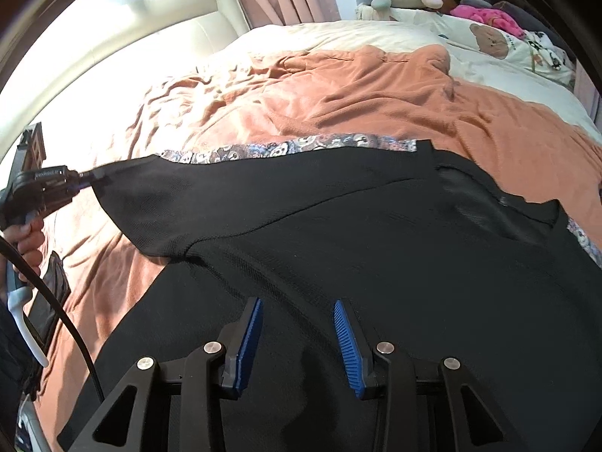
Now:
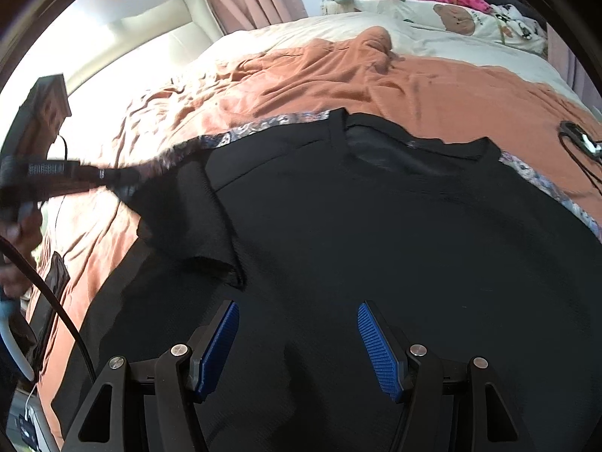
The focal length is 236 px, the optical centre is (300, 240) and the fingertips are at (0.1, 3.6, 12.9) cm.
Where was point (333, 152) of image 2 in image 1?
[428, 197]
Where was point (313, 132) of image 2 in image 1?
[400, 164]
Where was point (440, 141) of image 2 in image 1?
[523, 200]
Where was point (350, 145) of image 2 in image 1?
[448, 192]
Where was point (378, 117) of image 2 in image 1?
[469, 161]
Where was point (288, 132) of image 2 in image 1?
[370, 158]
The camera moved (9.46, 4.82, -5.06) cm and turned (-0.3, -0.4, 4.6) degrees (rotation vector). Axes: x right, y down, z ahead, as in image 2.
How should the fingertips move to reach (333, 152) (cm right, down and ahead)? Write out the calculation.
Same point in image 1: (428, 197)
Lens distortion: too large to triangulate
Depth ≈ 26.8 cm
Right of the camera ≈ 3.9 cm
Down from the camera ≈ -10.6 cm
Offset = (right, down, depth) − fingertips = (3.9, -10.6, 26.8) − (0.1, 3.6, 12.9) = (3.8, -14.2, 13.9) cm
Would the fingertips close on that exact spot? no
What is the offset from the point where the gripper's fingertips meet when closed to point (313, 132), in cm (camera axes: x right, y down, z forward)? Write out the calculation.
Same point in image 1: (400, 164)
Lens distortion: too large to triangulate
Depth ≈ 29.0 cm
Right of the camera ≈ 1.6 cm
Down from the camera ≈ -14.5 cm
Offset = (right, down, depth) − fingertips = (1.6, -14.5, 29.0) − (0.1, 3.6, 12.9) = (1.5, -18.1, 16.1) cm
Would the fingertips close on that exact spot? no
